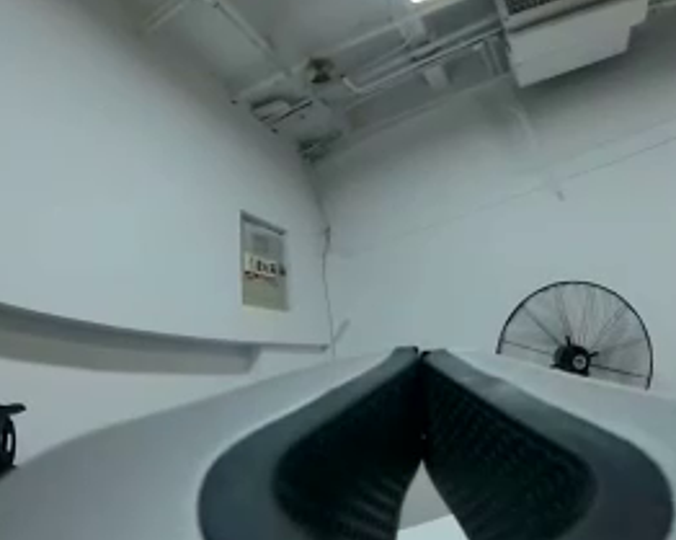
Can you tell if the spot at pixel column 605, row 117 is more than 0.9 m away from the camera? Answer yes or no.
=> Yes
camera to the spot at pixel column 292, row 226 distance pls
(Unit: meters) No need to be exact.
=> 2.8
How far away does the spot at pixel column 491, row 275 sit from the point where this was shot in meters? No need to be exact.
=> 2.4
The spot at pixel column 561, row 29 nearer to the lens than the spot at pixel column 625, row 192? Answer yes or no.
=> Yes
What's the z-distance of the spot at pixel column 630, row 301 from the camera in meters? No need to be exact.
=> 2.0
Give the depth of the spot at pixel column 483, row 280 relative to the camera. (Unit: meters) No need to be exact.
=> 2.5
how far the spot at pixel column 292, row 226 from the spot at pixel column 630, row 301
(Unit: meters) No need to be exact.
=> 2.3
